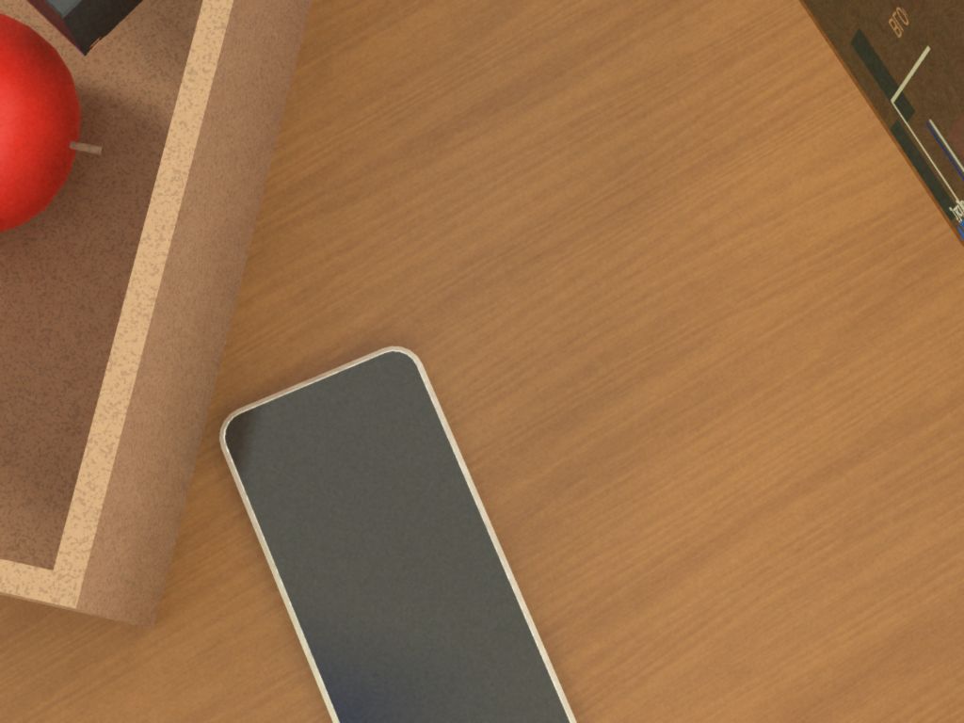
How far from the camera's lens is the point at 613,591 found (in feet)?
1.982

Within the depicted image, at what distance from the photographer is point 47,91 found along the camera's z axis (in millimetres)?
574

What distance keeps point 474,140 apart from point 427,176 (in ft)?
0.067

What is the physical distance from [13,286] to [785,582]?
10.71 inches

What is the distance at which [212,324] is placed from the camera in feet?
1.927

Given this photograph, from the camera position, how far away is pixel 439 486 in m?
0.602

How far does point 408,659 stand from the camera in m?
0.592

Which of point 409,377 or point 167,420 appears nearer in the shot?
point 167,420

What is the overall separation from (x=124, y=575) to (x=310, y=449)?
8.9cm

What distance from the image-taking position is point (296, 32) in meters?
0.624

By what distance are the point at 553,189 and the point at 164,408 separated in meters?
0.162

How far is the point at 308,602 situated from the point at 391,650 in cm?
3.1

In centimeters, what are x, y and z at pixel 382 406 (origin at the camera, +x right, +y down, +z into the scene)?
(-3.2, 1.5, 60.7)

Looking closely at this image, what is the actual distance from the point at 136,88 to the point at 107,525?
0.626 feet

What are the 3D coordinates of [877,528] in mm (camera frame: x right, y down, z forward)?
(129, 55, 608)

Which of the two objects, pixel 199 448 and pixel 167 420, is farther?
pixel 199 448

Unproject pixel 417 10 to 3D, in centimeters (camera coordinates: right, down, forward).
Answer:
(-2.2, -12.1, 64.1)

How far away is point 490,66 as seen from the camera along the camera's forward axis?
0.637 metres

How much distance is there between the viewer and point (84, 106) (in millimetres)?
631

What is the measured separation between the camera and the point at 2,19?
22.80 inches
